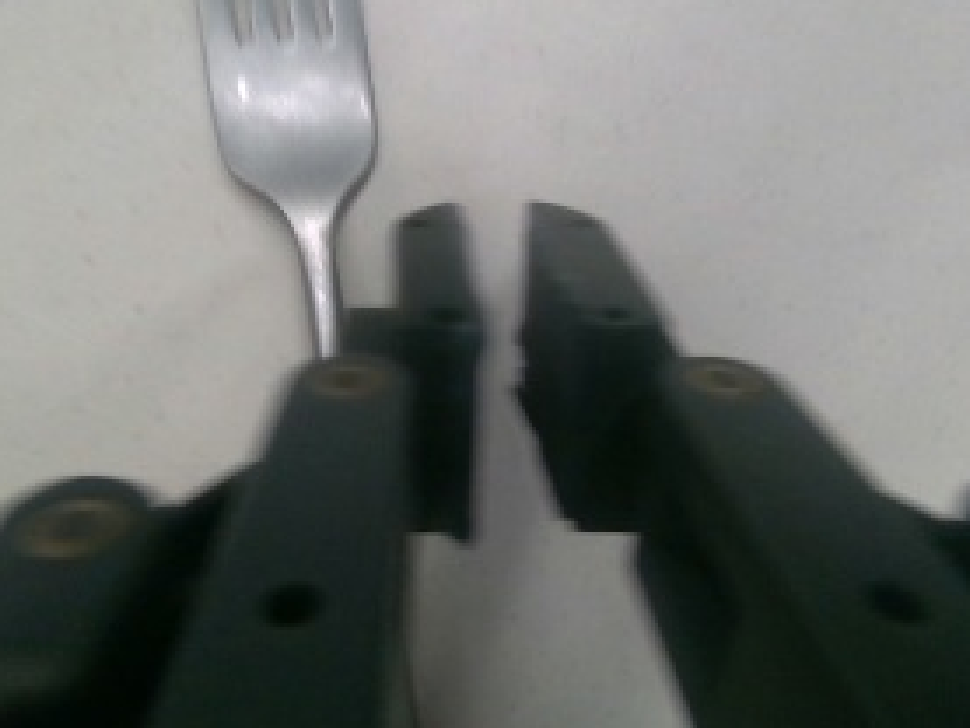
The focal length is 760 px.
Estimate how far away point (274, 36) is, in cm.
11.2
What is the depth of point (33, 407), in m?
0.106
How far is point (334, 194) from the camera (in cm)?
11.4
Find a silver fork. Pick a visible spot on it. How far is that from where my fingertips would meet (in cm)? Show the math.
Where the fingertips would meet: pixel (474, 310), depth: about 10.8 cm
Silver fork: pixel (285, 54), depth: about 11.3 cm
Forward = object depth - fingertip depth = 11.3 - 10.8 = 0.5 cm
Right of the fingertips: about -2.8 cm
Down from the fingertips: about -3.8 cm
Straight-line distance = sqrt(forward^2 + right^2 + down^2) = sqrt(0.5^2 + (-2.8)^2 + (-3.8)^2) = 4.7 cm
